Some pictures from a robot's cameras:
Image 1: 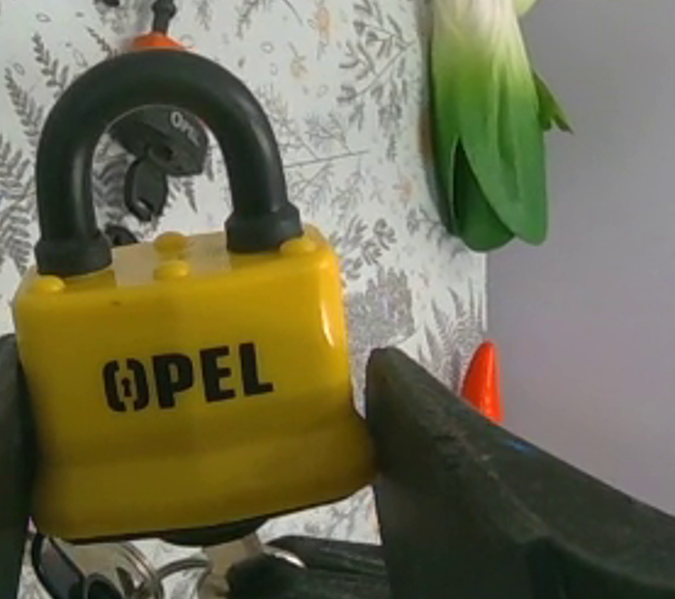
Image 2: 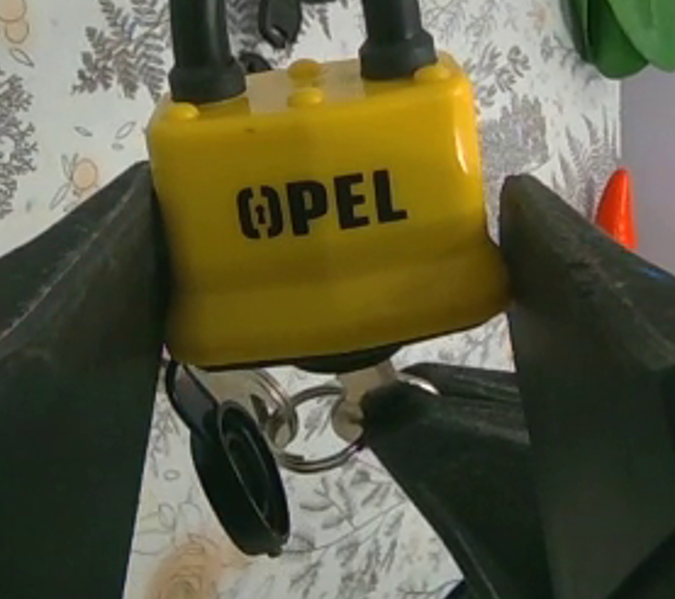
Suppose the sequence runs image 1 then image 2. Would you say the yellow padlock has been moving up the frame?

Yes

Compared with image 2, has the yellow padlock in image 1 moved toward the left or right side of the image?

Left

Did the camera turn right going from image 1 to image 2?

No

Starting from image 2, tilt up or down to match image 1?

Up

